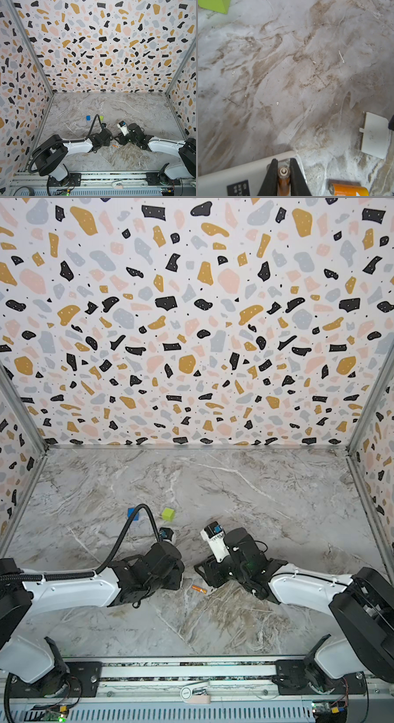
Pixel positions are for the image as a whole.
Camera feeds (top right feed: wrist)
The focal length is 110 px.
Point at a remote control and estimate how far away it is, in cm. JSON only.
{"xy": [210, 181], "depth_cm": 9.1}
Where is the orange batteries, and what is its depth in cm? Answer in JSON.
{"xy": [283, 172], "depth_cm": 8.0}
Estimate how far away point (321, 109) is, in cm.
13.6
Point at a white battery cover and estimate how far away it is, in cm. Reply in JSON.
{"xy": [375, 135], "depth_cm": 13.8}
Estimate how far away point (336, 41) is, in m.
0.157
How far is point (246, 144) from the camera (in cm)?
11.5
